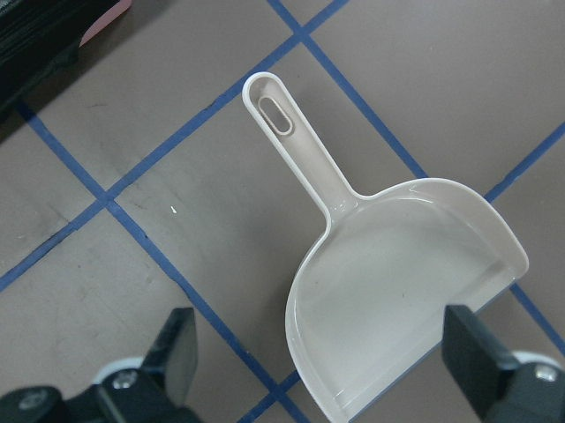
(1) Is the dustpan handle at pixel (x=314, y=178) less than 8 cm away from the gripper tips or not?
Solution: No
